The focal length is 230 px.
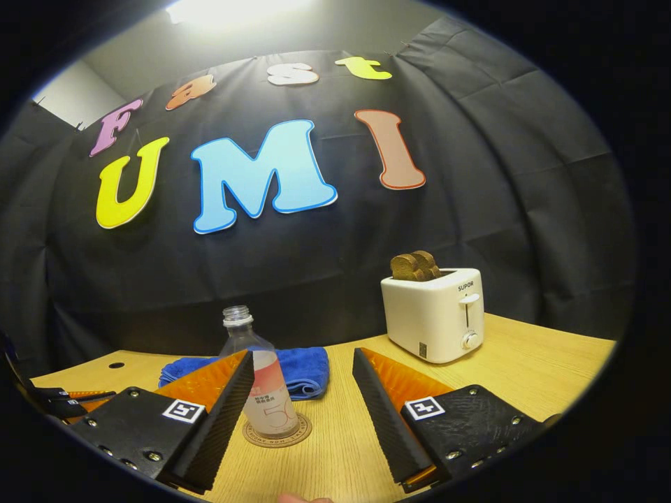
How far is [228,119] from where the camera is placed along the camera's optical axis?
524mm

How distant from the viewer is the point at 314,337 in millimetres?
495

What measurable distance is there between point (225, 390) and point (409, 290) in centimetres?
32.9

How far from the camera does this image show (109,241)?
41.1 centimetres

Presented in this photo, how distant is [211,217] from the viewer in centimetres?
47.7

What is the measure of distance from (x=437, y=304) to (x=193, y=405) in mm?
320

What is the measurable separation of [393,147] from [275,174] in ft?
1.102

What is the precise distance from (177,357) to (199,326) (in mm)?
147

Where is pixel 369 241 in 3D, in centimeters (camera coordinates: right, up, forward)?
(8.0, 2.7, 52.3)

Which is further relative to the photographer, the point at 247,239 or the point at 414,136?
the point at 414,136

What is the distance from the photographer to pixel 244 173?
500mm

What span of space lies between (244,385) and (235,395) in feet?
0.066

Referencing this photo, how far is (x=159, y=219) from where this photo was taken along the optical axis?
46.2 cm

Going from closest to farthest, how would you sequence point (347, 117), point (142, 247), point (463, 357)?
point (463, 357) → point (142, 247) → point (347, 117)

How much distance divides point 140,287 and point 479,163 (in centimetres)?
107.2

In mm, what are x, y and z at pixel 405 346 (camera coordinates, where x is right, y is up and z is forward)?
(143, -207, 393)

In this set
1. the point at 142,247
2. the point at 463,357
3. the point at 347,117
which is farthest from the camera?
the point at 347,117

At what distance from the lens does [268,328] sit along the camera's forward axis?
0.479 metres

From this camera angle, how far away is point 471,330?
297mm

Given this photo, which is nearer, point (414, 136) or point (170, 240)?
point (170, 240)

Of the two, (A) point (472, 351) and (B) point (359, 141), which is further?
(B) point (359, 141)

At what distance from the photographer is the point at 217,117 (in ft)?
1.710

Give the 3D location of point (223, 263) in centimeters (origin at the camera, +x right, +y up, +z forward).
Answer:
(-25.7, -3.1, 47.4)
